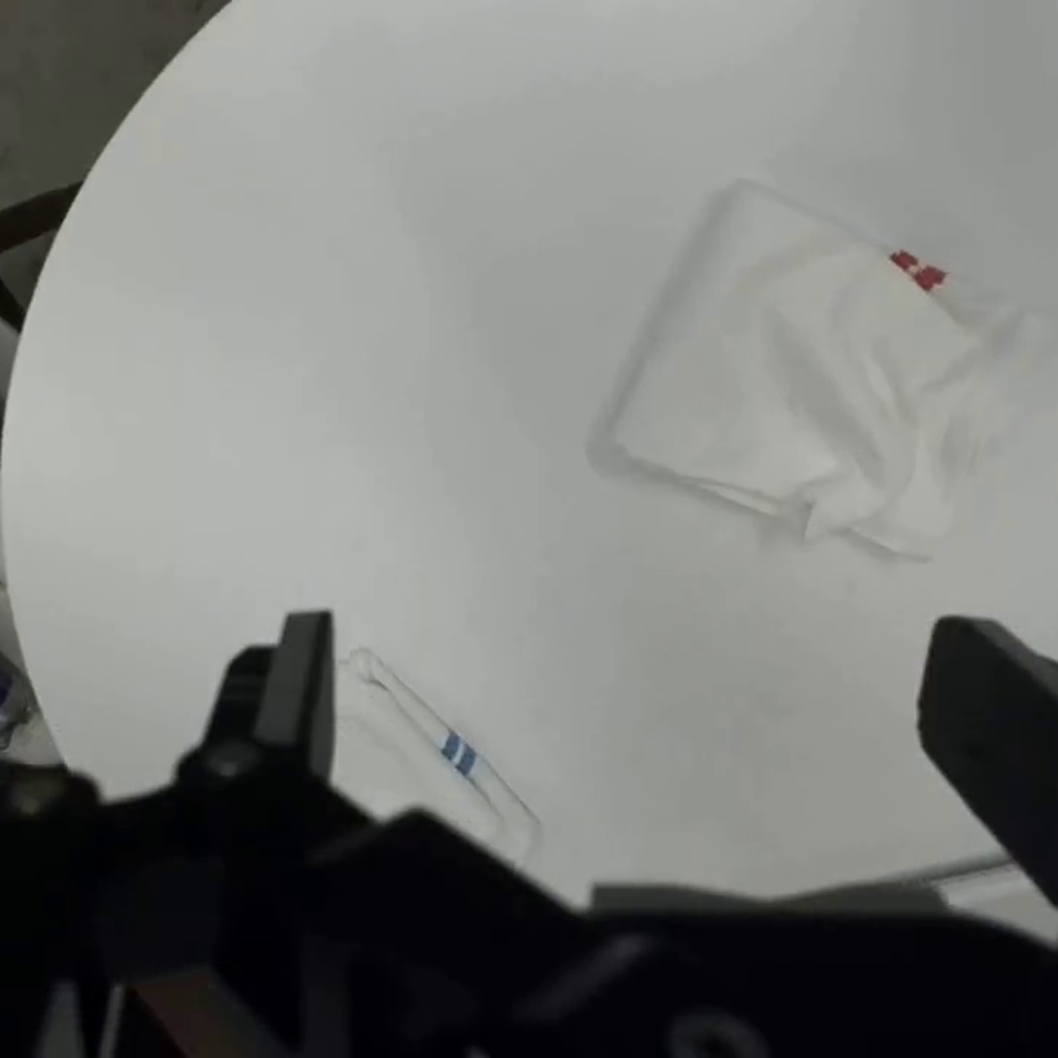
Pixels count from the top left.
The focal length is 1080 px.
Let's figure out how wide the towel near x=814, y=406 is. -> 18.1 cm
